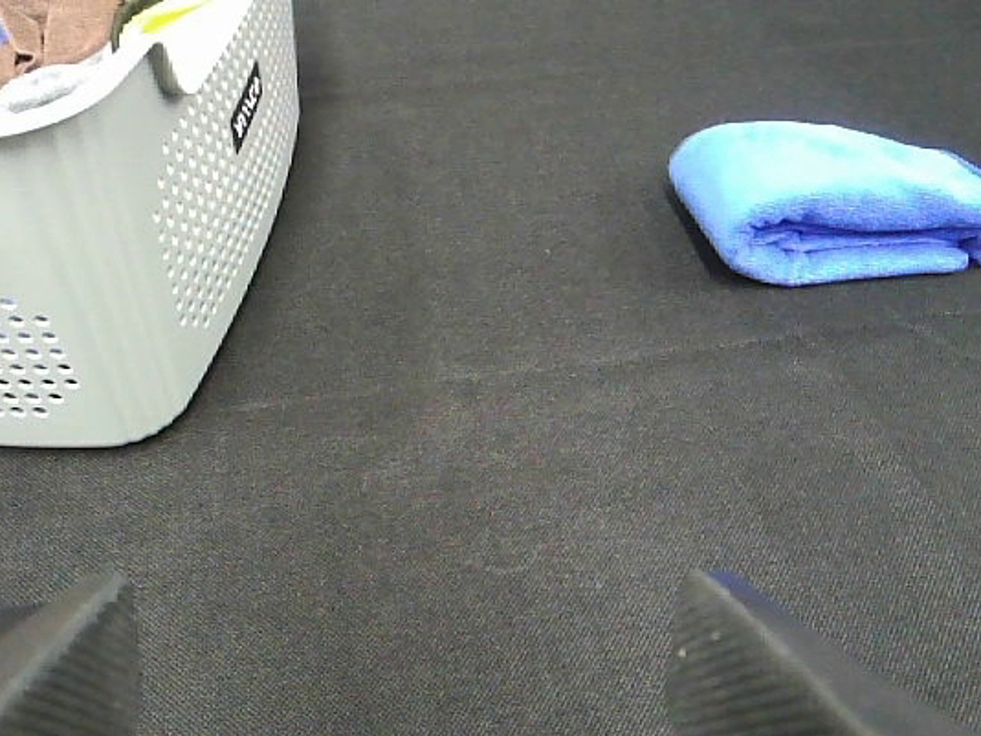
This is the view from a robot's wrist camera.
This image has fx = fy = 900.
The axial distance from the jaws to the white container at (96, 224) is 259 millimetres.
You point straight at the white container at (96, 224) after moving 117 millimetres left and 10 millimetres up.
